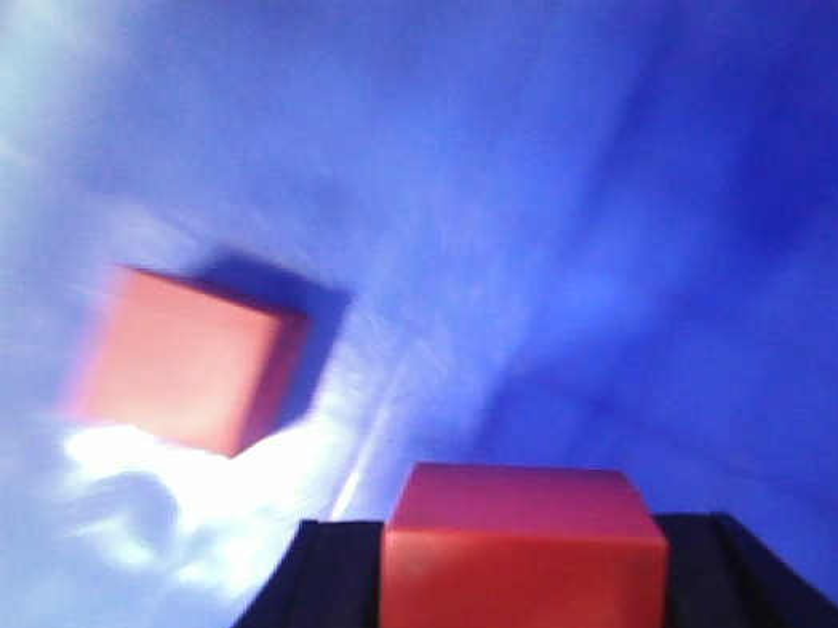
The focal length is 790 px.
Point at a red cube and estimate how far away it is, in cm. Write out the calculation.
Pixel: (523, 574)
Edge pixels: (381, 616), (662, 616)
Size in the image = 662 - 381 = 281 px
Actual size ≈ 3.4 cm
Distance from the camera = focal length × actual size / size in the image = 790 × 3.4 / 281 = 9.6 cm
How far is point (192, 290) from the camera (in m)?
0.190
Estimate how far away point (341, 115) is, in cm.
22.6
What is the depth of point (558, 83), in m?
0.228
